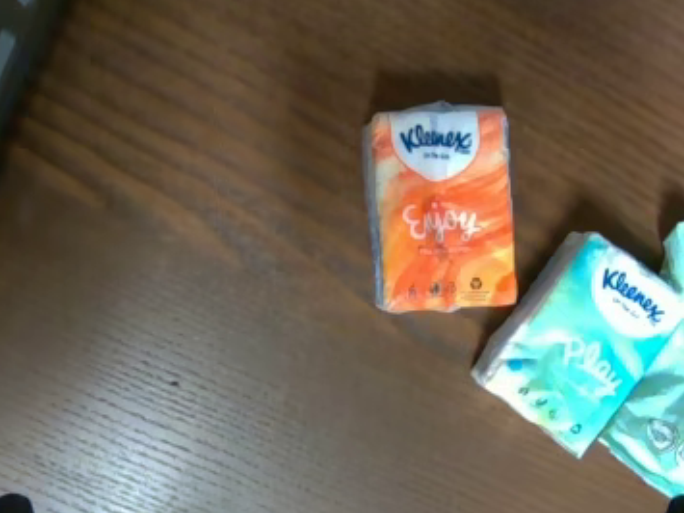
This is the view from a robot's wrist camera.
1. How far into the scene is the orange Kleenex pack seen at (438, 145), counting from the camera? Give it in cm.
23.0 centimeters
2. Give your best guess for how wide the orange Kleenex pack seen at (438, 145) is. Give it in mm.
53 millimeters
